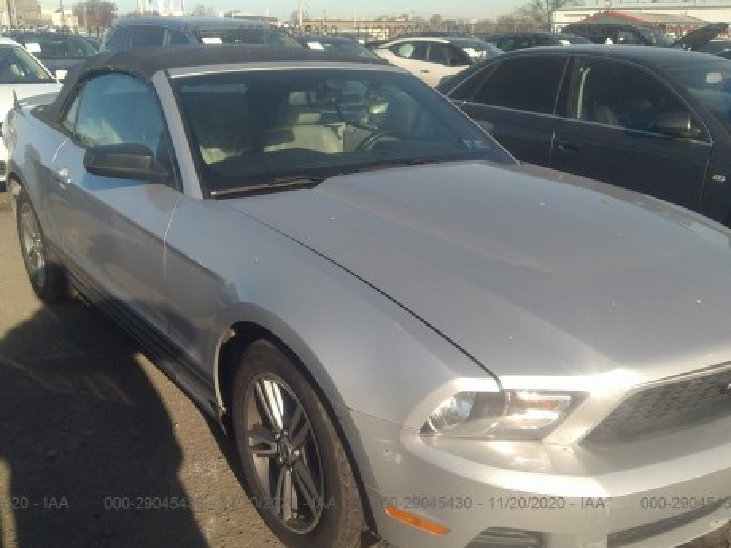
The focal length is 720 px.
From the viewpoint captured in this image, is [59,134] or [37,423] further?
[59,134]

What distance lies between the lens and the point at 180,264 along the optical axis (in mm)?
2746

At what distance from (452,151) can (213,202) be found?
4.28 feet

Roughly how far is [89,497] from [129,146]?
142cm

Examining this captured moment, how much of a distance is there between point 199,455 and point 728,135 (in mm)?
3884

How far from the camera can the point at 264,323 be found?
2265 millimetres

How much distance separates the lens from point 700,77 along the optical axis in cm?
526

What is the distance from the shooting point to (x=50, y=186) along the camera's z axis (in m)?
4.08

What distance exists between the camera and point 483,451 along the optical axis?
1847 mm

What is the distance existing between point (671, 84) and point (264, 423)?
4.00 meters

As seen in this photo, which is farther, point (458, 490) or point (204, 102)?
point (204, 102)

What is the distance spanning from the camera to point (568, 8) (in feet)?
224

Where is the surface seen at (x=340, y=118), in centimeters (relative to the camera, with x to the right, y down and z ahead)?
(-12, -74, 348)

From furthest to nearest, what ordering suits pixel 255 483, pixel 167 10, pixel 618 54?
pixel 167 10, pixel 618 54, pixel 255 483

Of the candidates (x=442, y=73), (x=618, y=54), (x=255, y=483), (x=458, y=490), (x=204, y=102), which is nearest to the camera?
(x=458, y=490)

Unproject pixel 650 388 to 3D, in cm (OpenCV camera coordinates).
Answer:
(75, 30, 188)

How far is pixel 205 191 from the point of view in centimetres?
280

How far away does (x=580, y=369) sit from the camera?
1851 mm

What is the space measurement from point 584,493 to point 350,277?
2.95 ft

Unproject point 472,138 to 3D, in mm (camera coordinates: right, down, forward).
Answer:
(547, -687, 3721)

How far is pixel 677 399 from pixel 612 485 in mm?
360

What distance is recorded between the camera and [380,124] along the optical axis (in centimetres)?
356

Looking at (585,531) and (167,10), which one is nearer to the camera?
(585,531)
